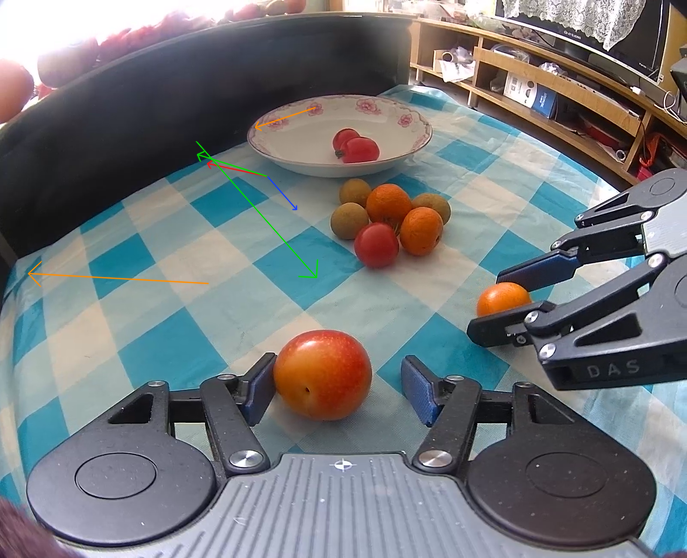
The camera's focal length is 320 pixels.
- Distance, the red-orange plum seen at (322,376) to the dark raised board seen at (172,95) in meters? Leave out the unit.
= 0.33
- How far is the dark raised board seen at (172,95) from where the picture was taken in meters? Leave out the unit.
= 0.26
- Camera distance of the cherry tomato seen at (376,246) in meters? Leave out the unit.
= 0.20
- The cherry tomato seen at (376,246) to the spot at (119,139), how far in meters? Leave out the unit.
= 0.30
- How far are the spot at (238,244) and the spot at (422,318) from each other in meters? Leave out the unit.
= 0.14
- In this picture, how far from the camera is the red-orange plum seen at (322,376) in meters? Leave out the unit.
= 0.12
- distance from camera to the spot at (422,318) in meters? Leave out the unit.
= 0.19
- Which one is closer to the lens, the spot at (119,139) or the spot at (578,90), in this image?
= spot at (119,139)
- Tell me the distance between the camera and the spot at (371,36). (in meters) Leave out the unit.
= 0.33
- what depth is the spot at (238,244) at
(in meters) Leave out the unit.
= 0.23
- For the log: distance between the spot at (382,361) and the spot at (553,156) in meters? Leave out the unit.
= 0.33
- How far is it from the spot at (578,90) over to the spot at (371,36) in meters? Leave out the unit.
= 0.85
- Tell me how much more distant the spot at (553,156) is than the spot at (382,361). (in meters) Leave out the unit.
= 0.13
